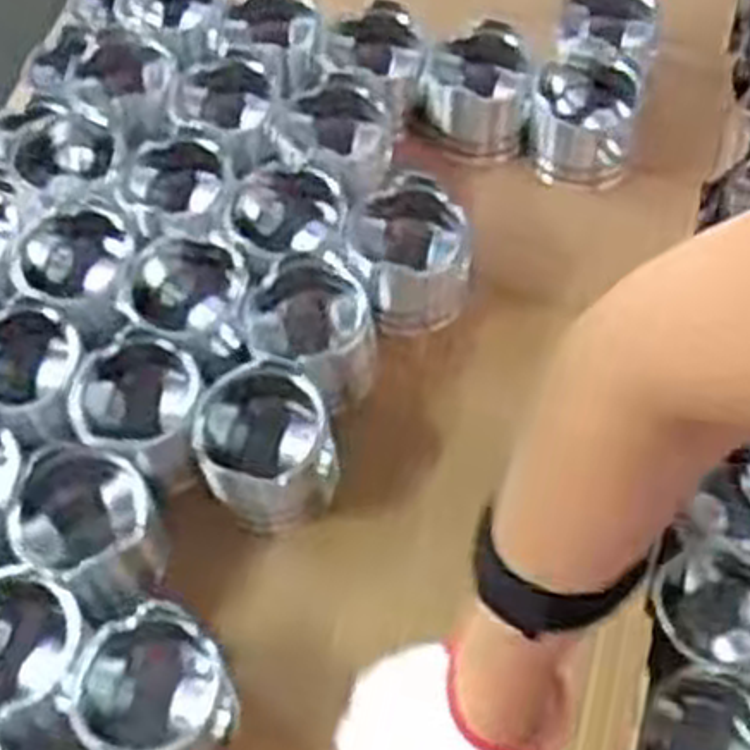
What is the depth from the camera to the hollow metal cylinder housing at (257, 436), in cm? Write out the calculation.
Edges: (265, 361), (265, 532)
Physical span across the line of sight ~ 12.0 cm
Span in pixels = 532 - 361 = 171 px
Focal length ~ 1340 px
Depth = focal length * physical span / span in pixels = 1340 * 12.0 / 171 = 94.0 cm
